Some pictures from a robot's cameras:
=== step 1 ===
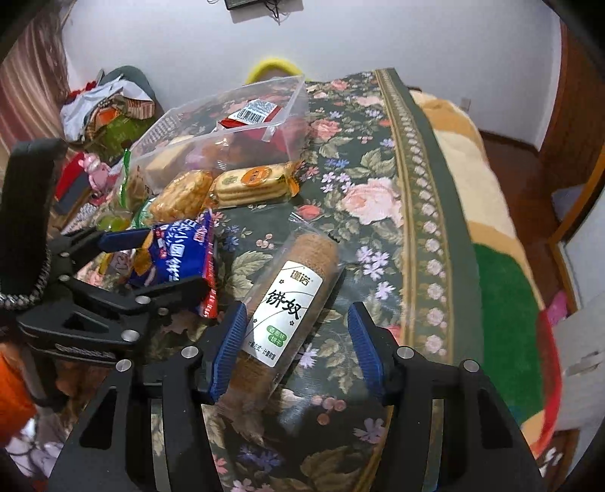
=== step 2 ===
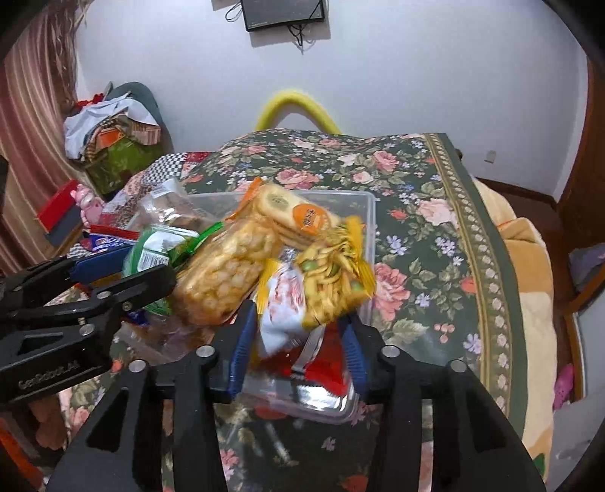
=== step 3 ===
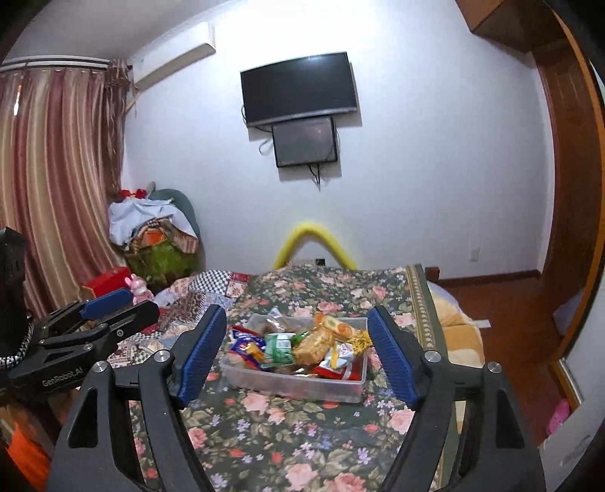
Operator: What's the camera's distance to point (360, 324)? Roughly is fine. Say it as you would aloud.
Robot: Forty-three centimetres.
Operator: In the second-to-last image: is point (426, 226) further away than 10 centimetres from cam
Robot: Yes.
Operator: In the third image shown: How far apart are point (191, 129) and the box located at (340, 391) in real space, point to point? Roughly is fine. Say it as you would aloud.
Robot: One hundred eighty-eight centimetres.
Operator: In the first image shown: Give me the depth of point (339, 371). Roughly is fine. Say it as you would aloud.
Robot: Twelve centimetres.
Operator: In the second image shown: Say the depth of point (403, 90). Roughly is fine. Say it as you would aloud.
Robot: Ninety-one centimetres.
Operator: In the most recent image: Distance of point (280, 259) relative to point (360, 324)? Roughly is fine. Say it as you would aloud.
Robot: One hundred twenty-nine centimetres.
